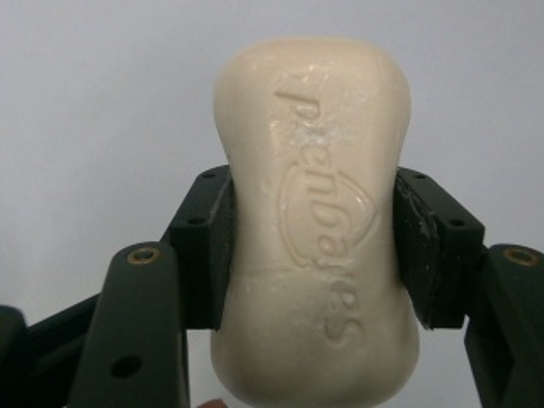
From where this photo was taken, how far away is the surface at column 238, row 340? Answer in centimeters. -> 7.7 centimeters
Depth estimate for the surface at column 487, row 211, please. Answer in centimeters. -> 19.4 centimeters
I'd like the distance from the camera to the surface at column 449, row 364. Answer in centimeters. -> 17.6 centimeters
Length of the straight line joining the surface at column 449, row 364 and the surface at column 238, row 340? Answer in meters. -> 0.145 meters
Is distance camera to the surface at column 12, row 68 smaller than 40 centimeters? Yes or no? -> yes
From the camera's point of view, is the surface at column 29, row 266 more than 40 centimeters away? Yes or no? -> no
